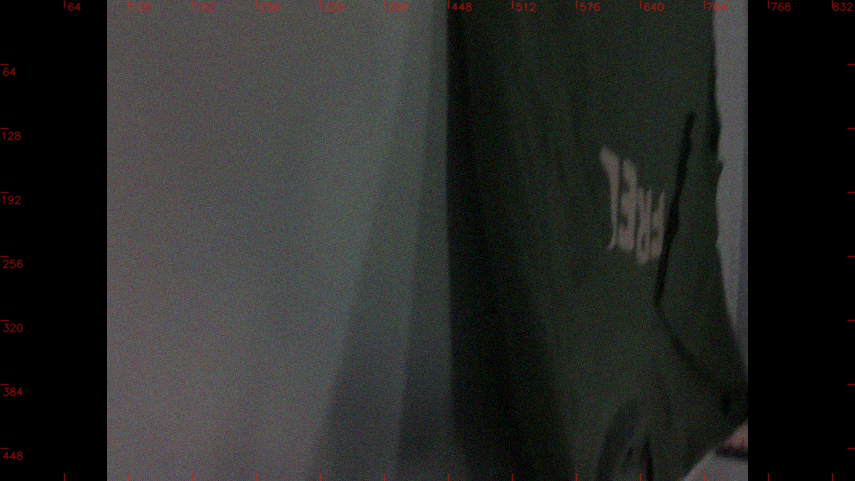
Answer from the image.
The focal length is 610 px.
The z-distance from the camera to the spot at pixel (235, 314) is 0.127 m.
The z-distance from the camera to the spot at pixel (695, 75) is 0.514 m.
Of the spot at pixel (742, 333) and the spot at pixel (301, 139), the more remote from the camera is the spot at pixel (742, 333).
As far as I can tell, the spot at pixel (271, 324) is 0.135 m from the camera.
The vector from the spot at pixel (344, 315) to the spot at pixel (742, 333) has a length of 0.801 m.
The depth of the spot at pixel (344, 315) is 0.156 m.
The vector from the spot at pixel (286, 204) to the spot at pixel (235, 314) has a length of 0.027 m.
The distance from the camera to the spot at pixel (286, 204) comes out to 0.138 m.
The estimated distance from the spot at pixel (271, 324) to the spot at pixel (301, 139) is 0.043 m.
